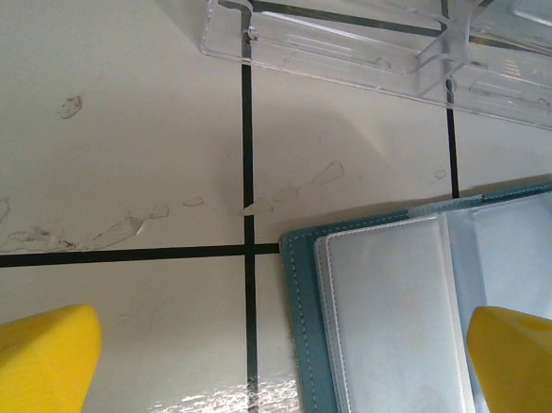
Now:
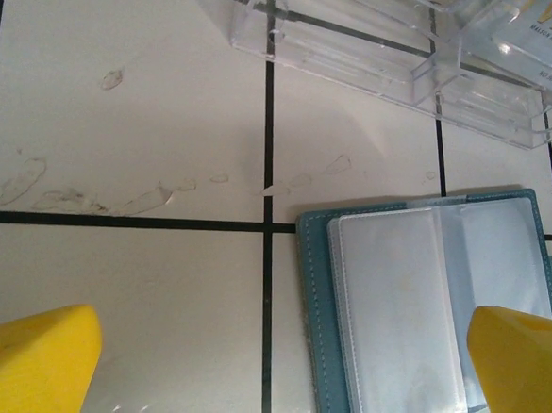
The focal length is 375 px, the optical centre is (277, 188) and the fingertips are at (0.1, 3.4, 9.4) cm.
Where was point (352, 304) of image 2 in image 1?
[343, 327]
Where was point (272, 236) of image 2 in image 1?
[254, 258]
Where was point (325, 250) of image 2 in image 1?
[311, 271]
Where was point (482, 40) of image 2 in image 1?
[499, 14]
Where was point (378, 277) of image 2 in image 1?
[373, 297]
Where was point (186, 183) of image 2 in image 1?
[157, 210]
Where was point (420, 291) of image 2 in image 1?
[422, 309]
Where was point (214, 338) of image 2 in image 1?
[195, 368]
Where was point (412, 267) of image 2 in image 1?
[413, 283]
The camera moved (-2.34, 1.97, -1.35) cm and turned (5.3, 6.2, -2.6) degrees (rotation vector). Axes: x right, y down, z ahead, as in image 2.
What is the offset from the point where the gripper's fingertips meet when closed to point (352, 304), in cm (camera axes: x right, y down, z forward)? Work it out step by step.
Same point in image 1: (343, 327)
Lens distortion: small
With the camera's turn undone = (343, 327) rotated by (-5.3, -6.2, 2.6) degrees = (296, 368)
Parallax in y = 368 - 304 = 64 px
Pixels from centre = 368 - 188 = 180 px
Depth = (focal length * move down - pixels from centre * move ahead) / parallax = (375 * 1.97 - 180 * (-1.35)) / 64 = (738.75 - (-243)) / 64 = 981.75 / 64 = 15.3 cm
Right of the camera = (x - centre x) * depth / focal length = (352 - 277) * 15.3 / 375 = 3.1 cm
Down from the camera = (y - centre y) * depth / focal length = (304 - 188) * 15.3 / 375 = 4.7 cm
From the fingertips = (right, down, depth) - fingertips = (3.1, 4.7, 15.3) - (0.1, 3.4, 9.4) = (3.0, 1.3, 5.9) cm
Between the fingers? no
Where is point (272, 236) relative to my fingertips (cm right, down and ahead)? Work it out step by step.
Same point in image 1: (254, 258)
Lens distortion: small
With the camera's turn undone = (254, 258) rotated by (-5.3, -6.2, 2.6) degrees = (208, 294)
Parallax in x = 208 - 272 = -64 px
Pixels from centre = 208 - 277 = -69 px
Depth = (focal length * move right - pixels from centre * move ahead) / parallax = (375 * (-2.34) - (-69) * (-1.35)) / (-64) = (-877.5 - 93.15) / (-64) = -970.65 / (-64) = 15.2 cm
Right of the camera = (x - centre x) * depth / focal length = (272 - 277) * 15.2 / 375 = -0.2 cm
Down from the camera = (y - centre y) * depth / focal length = (236 - 188) * 15.2 / 375 = 1.9 cm
From the fingertips = (right, down, depth) - fingertips = (-0.2, 1.9, 15.2) - (0.1, 3.4, 9.4) = (-0.3, -1.5, 5.8) cm
Between the fingers? no
